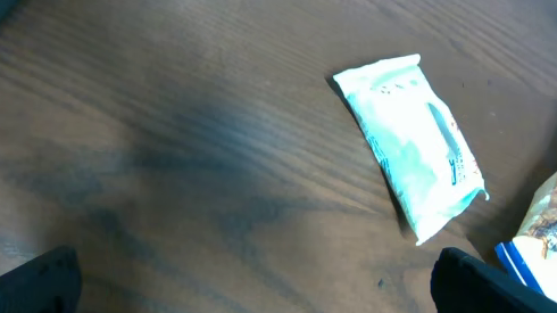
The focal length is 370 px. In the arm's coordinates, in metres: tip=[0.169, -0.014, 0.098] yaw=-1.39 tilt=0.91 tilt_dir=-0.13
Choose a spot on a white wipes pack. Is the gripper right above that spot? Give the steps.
White wipes pack: at (414, 137)
Going straight down, the gripper lands at: (175, 279)
Error right in the picture ≈ 0.144 m
Error up in the picture ≈ 0.089 m
Picture right, in the arm's axes = (cos(yaw), sin(yaw)) = (cos(-1.39), sin(-1.39)) = (0.180, -0.984)
Picture up, in the arm's axes = (-sin(yaw), cos(yaw)) = (0.984, 0.180)
Move = error right × picture right + error up × picture up = 0.144 × (0.180, -0.984) + 0.089 × (0.984, 0.180) = (0.113, -0.126) m
Goal = tip + move = (0.169, -0.014) + (0.113, -0.126) = (0.282, -0.140) m
Length of the move = √(0.113² + (-0.126)²) = 0.169 m
Lined up (within 0.02 m)? 0.169 ≥ 0.02, so no
